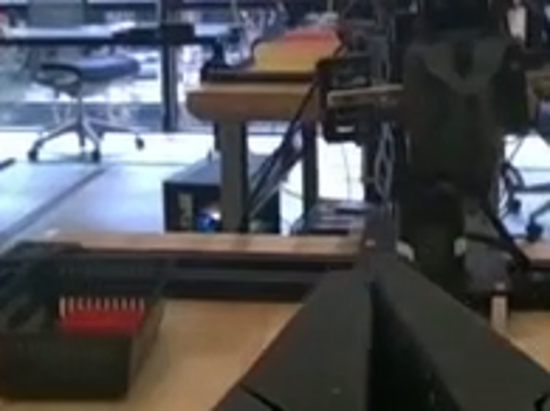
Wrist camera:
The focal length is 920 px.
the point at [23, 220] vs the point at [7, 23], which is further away the point at [7, 23]
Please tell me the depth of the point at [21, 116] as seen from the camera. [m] The point at [21, 116] sits about 5.18m away.
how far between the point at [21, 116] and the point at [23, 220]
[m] They're about 1.30m apart.
